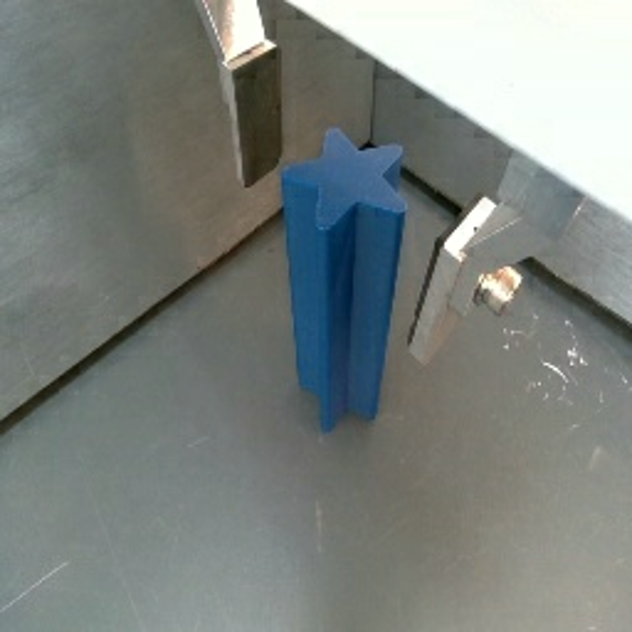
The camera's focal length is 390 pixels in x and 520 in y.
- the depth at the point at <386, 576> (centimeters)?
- 16.1 cm
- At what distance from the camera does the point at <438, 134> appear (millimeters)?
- 273 mm
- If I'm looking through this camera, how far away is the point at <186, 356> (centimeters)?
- 22.0 cm
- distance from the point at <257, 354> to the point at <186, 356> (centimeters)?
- 4.1 cm
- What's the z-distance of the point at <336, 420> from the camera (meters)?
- 0.194 m
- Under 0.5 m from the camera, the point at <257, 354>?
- yep
